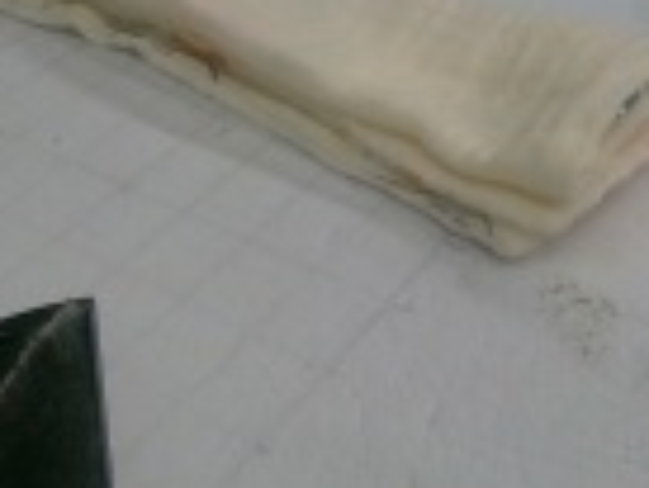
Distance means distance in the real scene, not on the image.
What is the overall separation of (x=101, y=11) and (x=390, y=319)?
148 millimetres

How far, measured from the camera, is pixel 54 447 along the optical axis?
92 millimetres

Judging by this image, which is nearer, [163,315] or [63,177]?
[163,315]

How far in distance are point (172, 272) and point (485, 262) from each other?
71 millimetres

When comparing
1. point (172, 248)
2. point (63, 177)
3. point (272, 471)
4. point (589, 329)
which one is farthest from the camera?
point (63, 177)

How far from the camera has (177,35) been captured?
0.29m

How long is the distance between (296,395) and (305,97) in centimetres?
9.0

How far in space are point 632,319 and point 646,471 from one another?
1.60 inches

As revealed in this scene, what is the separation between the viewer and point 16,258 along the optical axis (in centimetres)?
24.3

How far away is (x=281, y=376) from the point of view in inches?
8.31

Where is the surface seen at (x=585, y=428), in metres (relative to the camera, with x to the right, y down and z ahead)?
(0.051, 0.036, 0.197)

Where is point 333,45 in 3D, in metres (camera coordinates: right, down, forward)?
(0.003, -0.052, 0.275)

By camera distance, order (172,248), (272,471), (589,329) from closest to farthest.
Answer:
(272,471), (589,329), (172,248)

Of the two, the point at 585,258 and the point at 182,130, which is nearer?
the point at 585,258

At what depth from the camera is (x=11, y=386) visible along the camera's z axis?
0.09 metres

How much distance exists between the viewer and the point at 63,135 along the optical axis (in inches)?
11.05

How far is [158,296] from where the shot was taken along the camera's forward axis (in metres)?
0.23

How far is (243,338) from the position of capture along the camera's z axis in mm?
219

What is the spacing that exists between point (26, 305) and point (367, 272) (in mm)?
76

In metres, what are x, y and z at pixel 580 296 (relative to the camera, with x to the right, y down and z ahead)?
(0.056, 0.012, 0.225)

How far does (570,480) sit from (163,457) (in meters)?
0.08

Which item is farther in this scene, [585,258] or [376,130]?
[376,130]

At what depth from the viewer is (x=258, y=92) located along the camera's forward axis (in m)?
0.28
